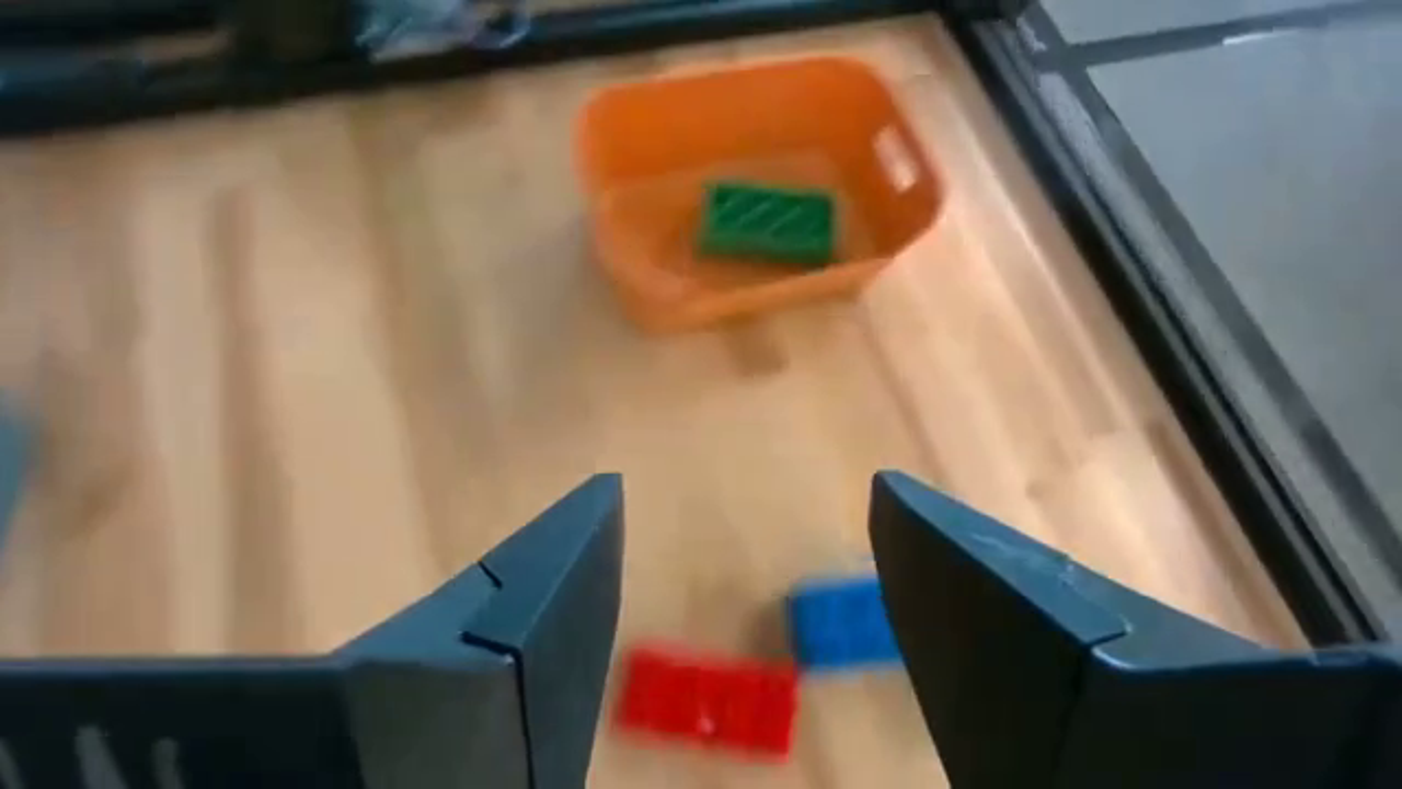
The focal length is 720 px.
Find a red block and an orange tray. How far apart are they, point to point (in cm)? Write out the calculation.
Red block: pixel (706, 695), depth ≈ 25.5 cm
Orange tray: pixel (656, 296), depth ≈ 30.6 cm
Difference in the image plane ≈ 15.1 cm
Depth difference = 30.6 − 25.5 = 5.1 cm
Straight-line distance = √(difference in the image plane² + depth difference²) = √(15.1² + 5.1²) = 15.9 cm
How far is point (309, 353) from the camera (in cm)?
29.8
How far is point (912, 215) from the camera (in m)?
0.32
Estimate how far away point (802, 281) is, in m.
0.31
